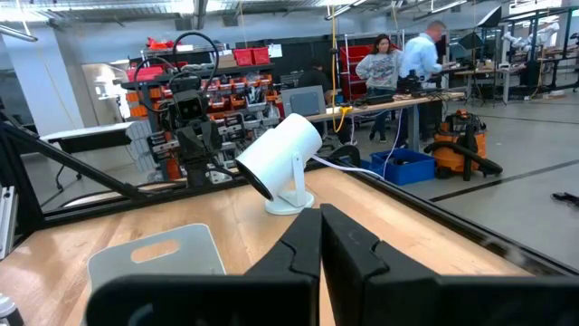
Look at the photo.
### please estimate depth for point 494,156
2.99 m.

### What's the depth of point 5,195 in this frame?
0.58 m.

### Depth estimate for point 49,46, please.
4.23 m.

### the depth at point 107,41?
4.42 m.

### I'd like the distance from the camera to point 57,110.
4.39 m.

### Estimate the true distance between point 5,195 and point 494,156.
3.59 m.

